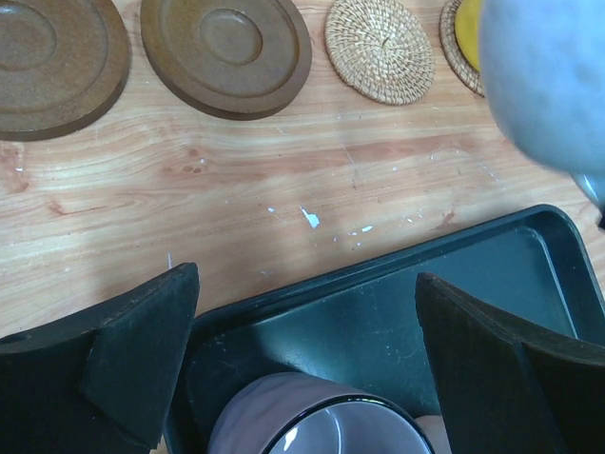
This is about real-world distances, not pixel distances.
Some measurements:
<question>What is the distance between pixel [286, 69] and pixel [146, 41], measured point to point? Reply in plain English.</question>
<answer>8.6 centimetres</answer>
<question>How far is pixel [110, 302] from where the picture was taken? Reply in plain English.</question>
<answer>Estimated at 10.1 centimetres.</answer>
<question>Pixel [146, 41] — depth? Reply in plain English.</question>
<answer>About 21.7 centimetres.</answer>
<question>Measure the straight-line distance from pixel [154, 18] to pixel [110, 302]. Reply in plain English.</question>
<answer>roughly 19.2 centimetres</answer>
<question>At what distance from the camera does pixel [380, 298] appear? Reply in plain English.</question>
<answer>Its depth is about 25.1 centimetres.</answer>
